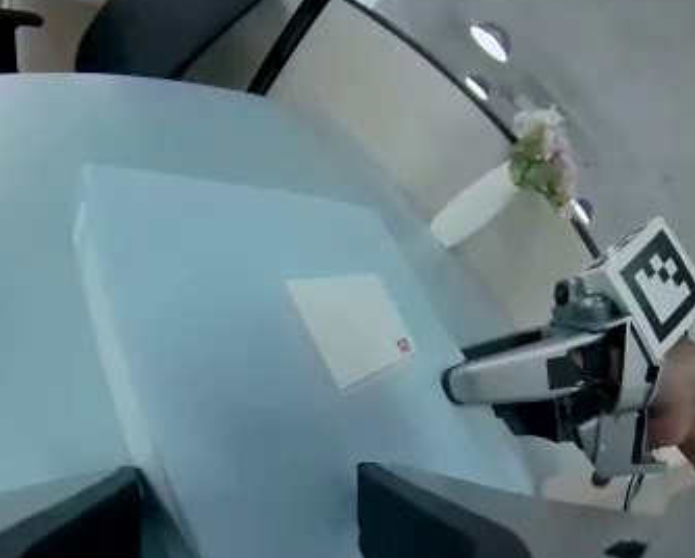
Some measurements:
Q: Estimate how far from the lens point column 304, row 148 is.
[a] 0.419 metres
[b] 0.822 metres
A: [a] 0.419 metres
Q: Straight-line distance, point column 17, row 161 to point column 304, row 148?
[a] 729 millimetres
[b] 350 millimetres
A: [b] 350 millimetres
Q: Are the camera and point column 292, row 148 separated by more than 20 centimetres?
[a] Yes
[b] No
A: [a] Yes
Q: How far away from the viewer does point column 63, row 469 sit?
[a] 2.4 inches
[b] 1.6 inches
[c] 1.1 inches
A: [a] 2.4 inches
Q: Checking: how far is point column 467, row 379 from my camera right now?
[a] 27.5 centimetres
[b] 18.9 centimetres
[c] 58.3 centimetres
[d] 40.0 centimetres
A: [b] 18.9 centimetres
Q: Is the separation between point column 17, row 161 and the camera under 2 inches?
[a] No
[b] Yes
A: [a] No
